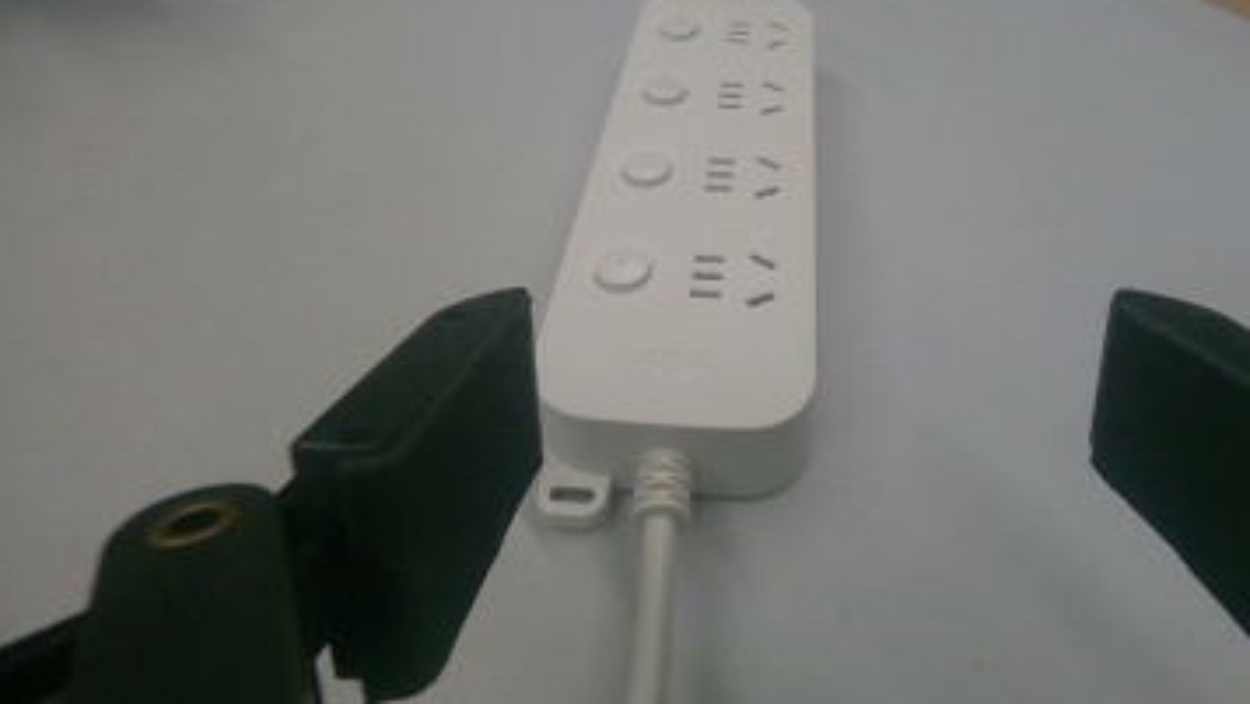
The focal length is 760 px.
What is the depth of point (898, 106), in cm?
31.6
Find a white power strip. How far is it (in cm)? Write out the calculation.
Location: (677, 330)
Endpoints: (567, 257), (815, 262)
Size in the image = √((815 − 567)² + (262 − 257)²) = 248 px
Actual size ≈ 6.6 cm
Distance from the camera = focal length × actual size ÷ size in the image = 760 × 6.6 ÷ 248 = 20.2 cm
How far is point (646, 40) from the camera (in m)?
0.280
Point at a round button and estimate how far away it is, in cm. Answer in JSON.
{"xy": [621, 274], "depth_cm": 19.5}
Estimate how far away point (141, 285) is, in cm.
23.1
